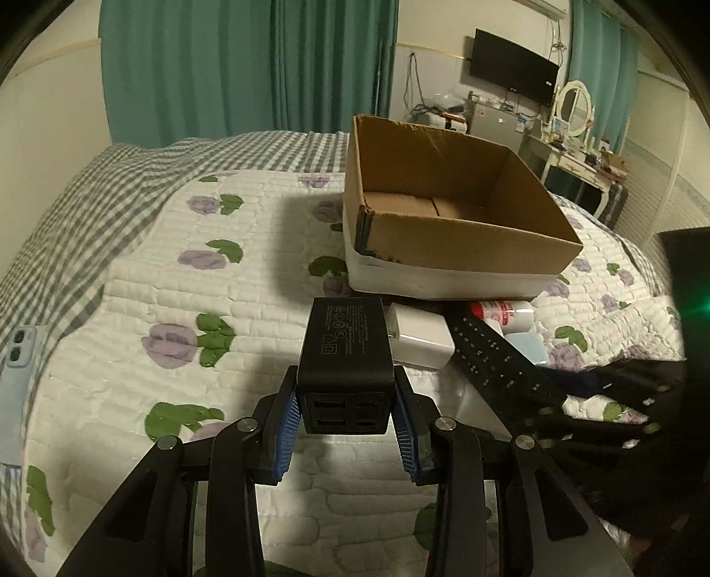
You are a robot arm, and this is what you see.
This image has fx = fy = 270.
Point to a black multi-port charger.
(346, 351)

how about the point at (531, 463), is it farther than 2 cm from the camera
Write 1 for yes and 0 for no.
1

Check whether the camera can see a flowered quilt. Write 1 for yes and 0 for no.
1

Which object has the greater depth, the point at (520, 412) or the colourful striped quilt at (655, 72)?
no colourful striped quilt in view

Where in the image do you see an open cardboard box, and how far from the camera (in centimetres)?
(444, 240), 17 cm

